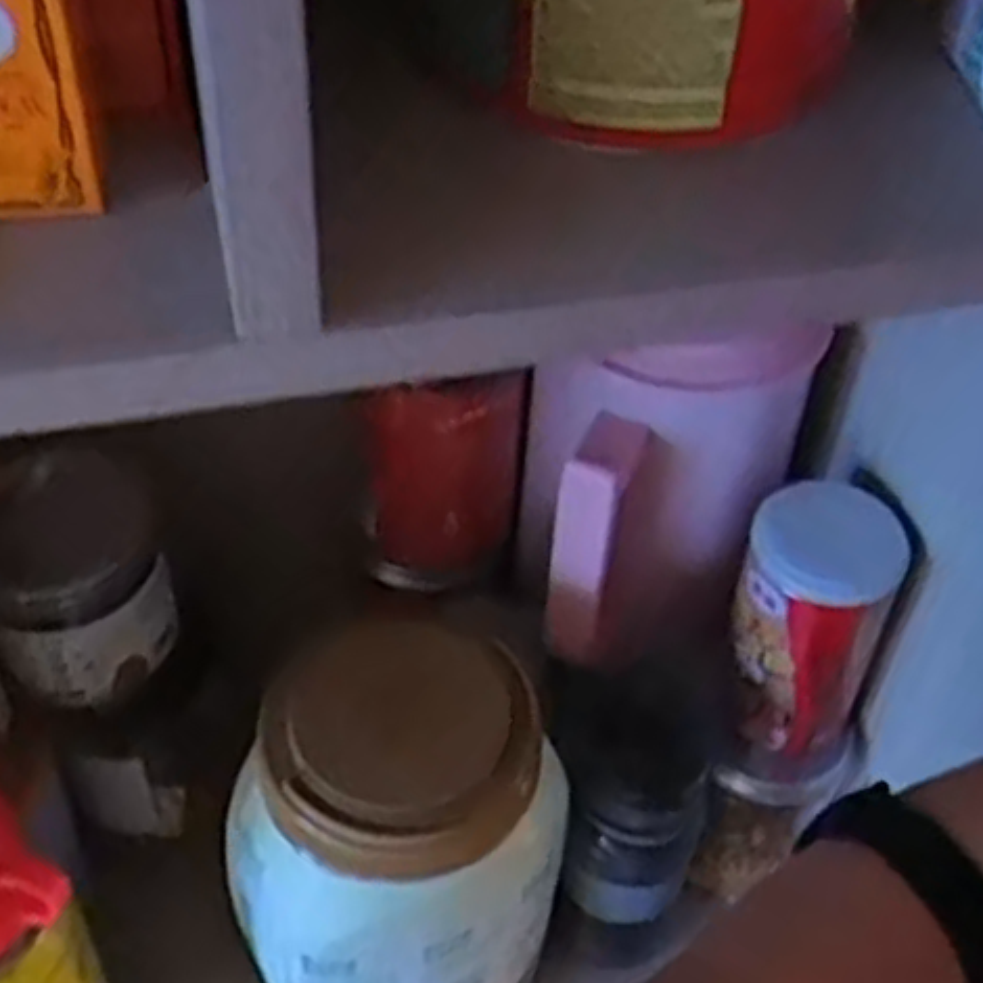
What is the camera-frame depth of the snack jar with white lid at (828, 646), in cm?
57.2
